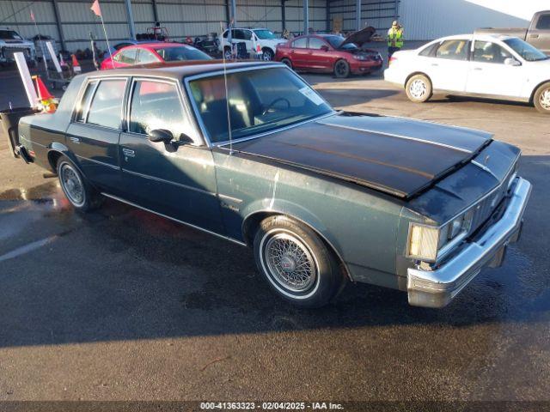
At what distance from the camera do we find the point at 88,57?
27.9 m

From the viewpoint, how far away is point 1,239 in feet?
14.8

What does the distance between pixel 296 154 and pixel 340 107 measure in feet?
25.6

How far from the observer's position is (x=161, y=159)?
3641mm

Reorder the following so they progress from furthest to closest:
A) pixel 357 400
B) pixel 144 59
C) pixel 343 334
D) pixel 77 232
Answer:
pixel 144 59
pixel 77 232
pixel 343 334
pixel 357 400

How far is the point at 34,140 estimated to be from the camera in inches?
208

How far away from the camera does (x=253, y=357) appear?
8.98ft

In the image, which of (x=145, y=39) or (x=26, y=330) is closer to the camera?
(x=26, y=330)

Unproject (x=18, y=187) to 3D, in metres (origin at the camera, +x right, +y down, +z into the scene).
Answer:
(-3.60, -0.26, 6.05)

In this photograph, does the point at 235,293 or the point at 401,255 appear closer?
the point at 401,255

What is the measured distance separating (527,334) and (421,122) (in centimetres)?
196

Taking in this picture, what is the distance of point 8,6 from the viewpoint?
24.9 m

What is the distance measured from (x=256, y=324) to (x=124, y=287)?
1221mm

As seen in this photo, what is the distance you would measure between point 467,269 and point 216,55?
86.5 ft

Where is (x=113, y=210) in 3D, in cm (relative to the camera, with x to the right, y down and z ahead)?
(-191, 6, 511)

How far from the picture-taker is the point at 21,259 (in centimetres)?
408

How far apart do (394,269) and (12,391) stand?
7.76 feet

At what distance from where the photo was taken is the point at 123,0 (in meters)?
30.0

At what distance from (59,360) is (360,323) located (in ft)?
6.55

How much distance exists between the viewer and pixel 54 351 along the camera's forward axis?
9.39 feet

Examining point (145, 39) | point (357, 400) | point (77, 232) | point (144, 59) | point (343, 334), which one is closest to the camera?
point (357, 400)

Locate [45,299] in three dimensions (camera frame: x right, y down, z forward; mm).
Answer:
(-1820, 741, 3434)

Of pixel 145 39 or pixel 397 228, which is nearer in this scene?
pixel 397 228
